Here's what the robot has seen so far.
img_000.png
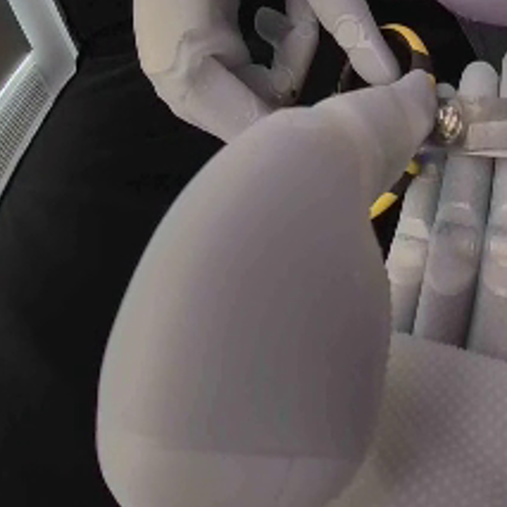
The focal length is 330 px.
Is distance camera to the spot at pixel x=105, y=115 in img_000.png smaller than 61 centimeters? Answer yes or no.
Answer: No
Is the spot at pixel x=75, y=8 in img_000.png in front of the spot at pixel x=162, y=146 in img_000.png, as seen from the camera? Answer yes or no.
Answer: No
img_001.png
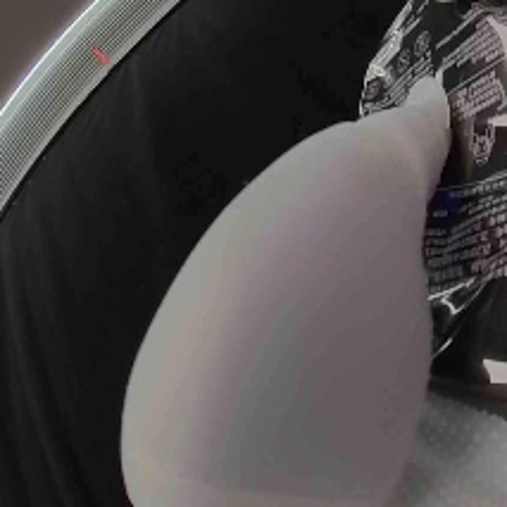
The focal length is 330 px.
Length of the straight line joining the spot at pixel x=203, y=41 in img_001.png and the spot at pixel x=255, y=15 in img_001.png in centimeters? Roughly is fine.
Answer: 21
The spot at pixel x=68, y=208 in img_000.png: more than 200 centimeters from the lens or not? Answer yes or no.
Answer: No
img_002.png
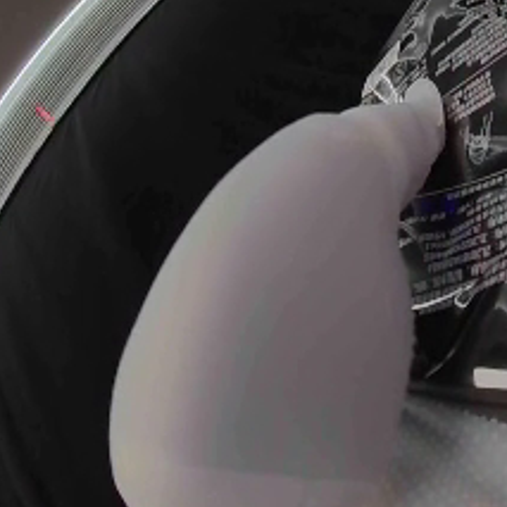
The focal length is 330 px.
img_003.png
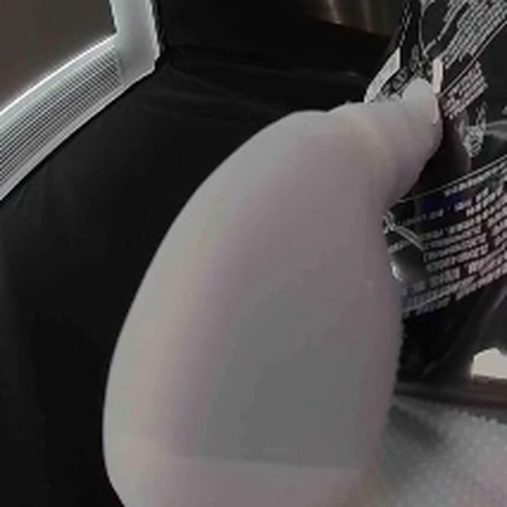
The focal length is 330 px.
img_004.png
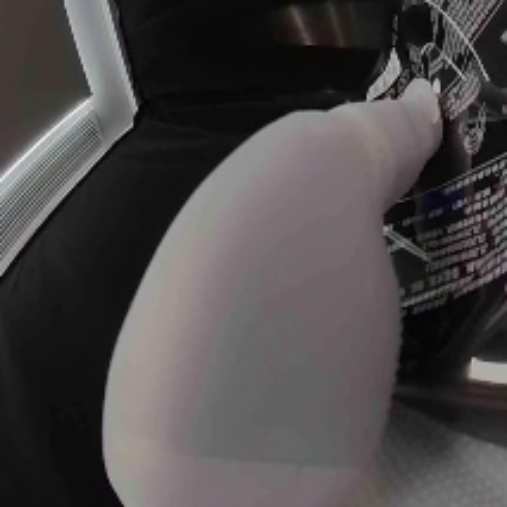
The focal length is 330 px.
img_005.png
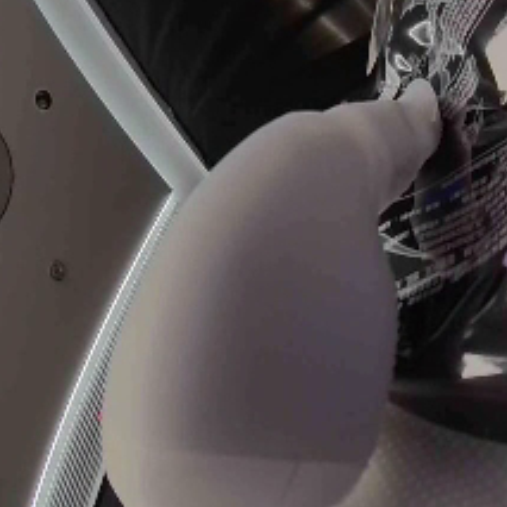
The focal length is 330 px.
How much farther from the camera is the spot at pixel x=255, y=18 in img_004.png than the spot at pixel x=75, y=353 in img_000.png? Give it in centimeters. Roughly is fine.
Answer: 38
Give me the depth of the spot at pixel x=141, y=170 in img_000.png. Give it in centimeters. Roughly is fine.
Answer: 95
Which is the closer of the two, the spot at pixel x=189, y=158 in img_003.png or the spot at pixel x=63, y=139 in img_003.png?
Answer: spot at pixel x=189, y=158 in img_003.png
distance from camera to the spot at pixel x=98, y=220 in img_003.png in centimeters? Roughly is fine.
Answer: 98
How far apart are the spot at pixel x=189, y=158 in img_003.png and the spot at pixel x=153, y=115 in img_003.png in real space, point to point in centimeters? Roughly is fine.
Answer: 35
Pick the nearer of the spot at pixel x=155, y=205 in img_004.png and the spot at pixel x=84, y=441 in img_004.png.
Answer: spot at pixel x=84, y=441 in img_004.png
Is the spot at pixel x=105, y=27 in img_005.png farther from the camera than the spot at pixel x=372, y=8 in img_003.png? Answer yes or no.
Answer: Yes
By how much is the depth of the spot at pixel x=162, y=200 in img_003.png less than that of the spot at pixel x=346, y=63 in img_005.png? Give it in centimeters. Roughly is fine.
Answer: 16
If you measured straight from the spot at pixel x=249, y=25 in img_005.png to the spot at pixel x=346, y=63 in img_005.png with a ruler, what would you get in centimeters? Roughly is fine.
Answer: 41
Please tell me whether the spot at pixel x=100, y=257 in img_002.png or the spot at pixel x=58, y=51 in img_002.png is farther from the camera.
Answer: spot at pixel x=58, y=51 in img_002.png
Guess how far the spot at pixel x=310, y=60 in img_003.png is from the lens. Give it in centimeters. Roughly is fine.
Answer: 121
